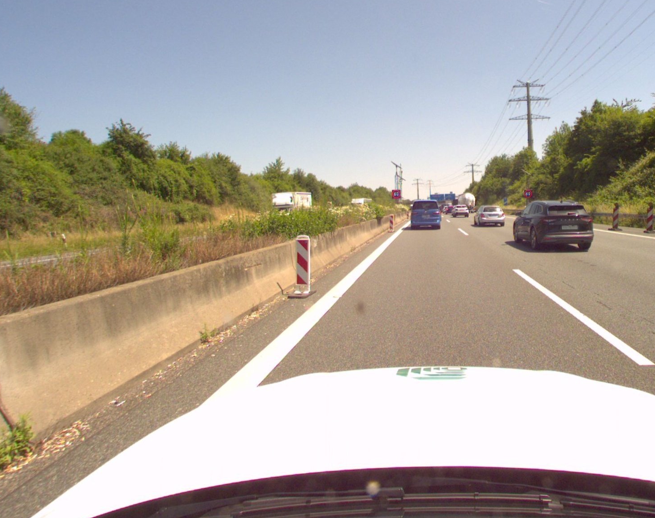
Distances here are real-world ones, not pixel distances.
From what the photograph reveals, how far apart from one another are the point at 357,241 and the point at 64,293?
12910 millimetres

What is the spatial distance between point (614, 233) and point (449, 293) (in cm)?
1551

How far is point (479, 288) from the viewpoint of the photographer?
7.55 m

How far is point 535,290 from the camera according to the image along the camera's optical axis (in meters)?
6.92

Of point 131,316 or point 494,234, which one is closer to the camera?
point 131,316

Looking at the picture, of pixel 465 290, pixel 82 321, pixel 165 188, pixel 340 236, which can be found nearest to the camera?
pixel 82 321

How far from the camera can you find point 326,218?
12.8m

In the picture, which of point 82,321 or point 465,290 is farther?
point 465,290

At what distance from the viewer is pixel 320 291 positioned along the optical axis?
8.12m

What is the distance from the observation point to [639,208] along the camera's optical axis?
74.0 ft

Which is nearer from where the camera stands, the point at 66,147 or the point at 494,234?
the point at 494,234

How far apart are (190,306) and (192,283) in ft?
0.83

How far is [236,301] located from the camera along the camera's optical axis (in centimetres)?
653

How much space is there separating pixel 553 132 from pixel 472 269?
73623 millimetres

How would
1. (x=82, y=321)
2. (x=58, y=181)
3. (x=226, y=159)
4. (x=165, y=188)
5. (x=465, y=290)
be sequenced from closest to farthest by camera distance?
(x=82, y=321) < (x=465, y=290) < (x=58, y=181) < (x=165, y=188) < (x=226, y=159)

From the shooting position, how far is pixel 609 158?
128 ft

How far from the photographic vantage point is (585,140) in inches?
1876

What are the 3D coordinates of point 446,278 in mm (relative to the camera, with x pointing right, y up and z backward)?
(2481, -418, -8750)

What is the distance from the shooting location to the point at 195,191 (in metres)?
56.9

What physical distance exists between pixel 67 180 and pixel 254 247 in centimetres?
3473

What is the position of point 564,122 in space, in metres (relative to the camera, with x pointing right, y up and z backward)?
(41.76, 23.43, -67.75)

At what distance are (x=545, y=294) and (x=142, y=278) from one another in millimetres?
5555

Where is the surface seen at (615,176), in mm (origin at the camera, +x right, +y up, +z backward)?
(31468, 8576, -41372)
